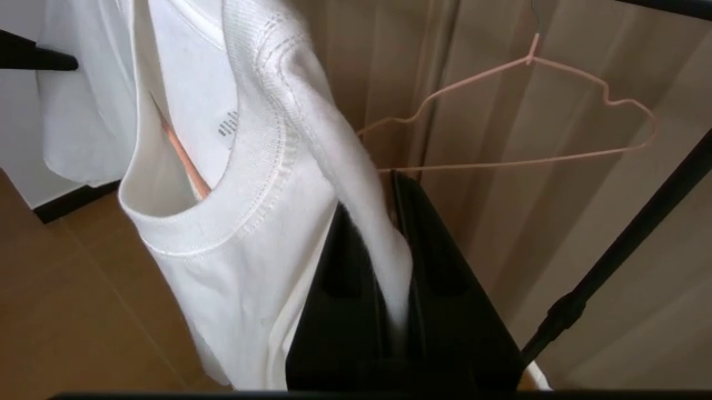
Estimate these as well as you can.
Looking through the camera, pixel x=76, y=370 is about 43 inches away.
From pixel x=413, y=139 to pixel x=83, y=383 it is 49 inches.
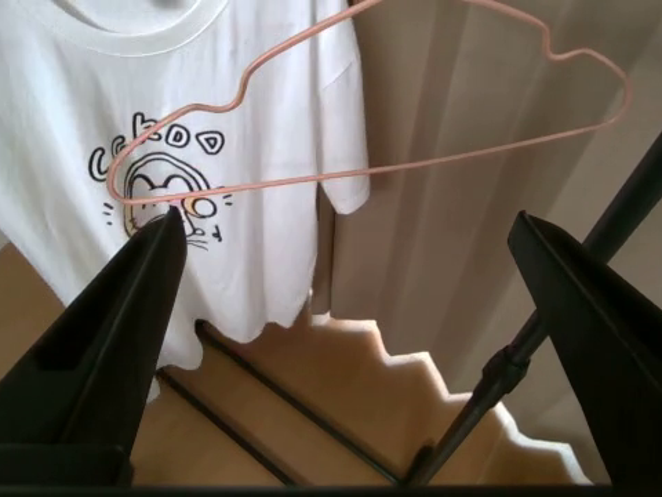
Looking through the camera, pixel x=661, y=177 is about 8 inches away.
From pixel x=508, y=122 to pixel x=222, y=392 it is 40 inches.
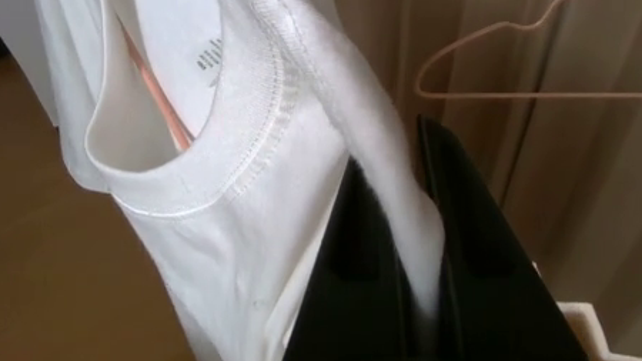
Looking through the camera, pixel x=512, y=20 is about 35 inches away.
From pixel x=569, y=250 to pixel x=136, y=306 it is 46 inches.
